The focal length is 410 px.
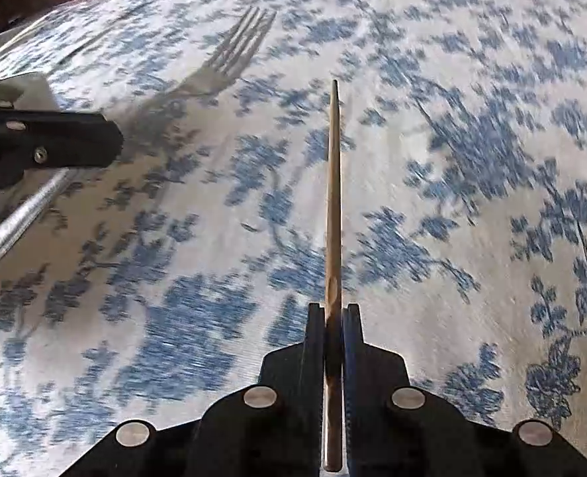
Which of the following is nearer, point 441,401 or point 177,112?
point 441,401

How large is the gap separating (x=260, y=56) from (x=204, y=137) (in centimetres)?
11.7

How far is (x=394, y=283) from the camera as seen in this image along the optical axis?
171 millimetres

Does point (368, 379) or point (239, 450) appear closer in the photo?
point (239, 450)

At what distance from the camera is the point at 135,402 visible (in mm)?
151

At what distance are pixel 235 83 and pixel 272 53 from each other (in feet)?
0.181

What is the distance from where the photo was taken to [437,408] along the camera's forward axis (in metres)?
0.074

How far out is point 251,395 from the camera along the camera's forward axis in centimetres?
8.0

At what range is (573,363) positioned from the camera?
13.1 centimetres

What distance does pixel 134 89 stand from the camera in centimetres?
32.9

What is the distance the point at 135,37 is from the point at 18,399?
0.427m

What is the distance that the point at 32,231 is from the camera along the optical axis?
228 millimetres

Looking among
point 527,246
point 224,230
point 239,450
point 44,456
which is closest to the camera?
point 239,450

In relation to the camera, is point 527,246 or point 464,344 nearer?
point 464,344

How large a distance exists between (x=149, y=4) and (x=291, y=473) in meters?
0.652

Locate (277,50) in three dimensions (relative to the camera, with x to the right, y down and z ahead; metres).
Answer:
(-0.017, -0.165, 0.334)

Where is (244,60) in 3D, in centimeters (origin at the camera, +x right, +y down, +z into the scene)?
(-4.5, -15.3, 32.9)

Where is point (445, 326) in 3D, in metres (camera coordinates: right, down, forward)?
(0.060, 0.036, 0.154)

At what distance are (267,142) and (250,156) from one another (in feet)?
0.053

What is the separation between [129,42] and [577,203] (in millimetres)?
480

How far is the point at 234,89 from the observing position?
29.6 centimetres

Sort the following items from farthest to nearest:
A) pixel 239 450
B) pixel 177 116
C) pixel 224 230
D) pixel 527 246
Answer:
pixel 177 116 → pixel 224 230 → pixel 527 246 → pixel 239 450

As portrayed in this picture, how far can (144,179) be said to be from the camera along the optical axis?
0.241m
